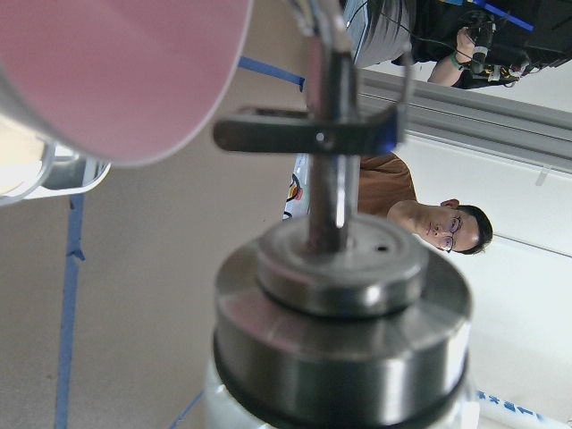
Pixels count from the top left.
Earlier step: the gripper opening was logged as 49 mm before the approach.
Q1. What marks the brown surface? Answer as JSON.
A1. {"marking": "strips of blue tape"}

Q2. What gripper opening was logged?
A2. 49 mm

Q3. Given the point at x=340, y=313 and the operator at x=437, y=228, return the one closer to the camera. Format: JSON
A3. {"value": "point at x=340, y=313"}

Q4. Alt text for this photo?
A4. A shiny metal cylinder with a narrow post fills the foreground, with a brown surface and people behind it.

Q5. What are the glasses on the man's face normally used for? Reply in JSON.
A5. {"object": "glasses", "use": "helping the wearer see clearly"}

